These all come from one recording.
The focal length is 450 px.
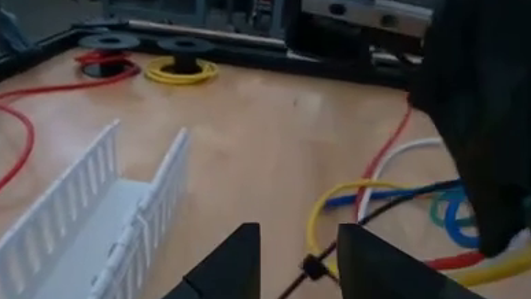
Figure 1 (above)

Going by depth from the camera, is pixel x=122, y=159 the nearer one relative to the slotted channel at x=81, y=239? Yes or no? No
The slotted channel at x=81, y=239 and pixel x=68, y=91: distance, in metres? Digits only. 0.246
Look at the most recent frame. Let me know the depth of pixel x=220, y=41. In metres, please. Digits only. 0.617
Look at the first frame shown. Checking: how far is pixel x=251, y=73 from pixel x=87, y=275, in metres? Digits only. 0.382
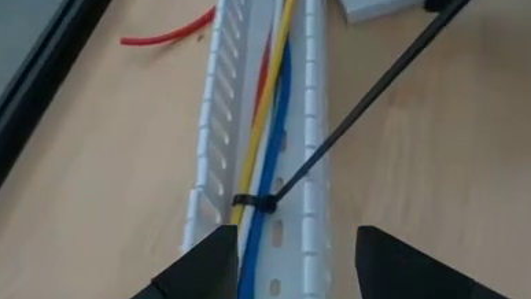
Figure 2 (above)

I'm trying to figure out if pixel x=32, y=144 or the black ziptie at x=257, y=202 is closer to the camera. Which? black ziptie at x=257, y=202
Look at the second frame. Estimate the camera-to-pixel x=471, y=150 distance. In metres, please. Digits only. 0.207
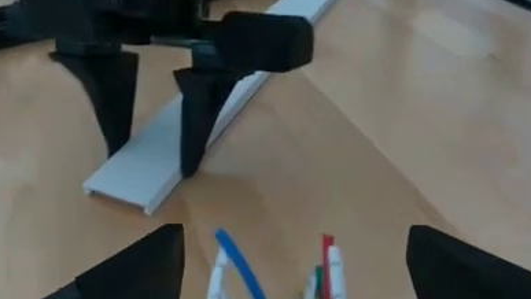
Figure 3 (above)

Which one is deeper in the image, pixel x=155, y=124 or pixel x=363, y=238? pixel x=155, y=124
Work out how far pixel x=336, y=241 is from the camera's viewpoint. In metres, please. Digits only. 0.241
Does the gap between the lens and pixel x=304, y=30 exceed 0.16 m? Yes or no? Yes
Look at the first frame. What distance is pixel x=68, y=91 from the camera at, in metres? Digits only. 0.449
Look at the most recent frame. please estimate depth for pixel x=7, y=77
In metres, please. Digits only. 0.416
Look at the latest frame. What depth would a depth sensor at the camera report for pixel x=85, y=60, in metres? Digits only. 0.264
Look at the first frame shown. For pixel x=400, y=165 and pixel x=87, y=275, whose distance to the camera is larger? pixel x=400, y=165
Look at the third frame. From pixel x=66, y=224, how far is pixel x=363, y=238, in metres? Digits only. 0.176
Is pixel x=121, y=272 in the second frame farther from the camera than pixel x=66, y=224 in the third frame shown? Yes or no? No
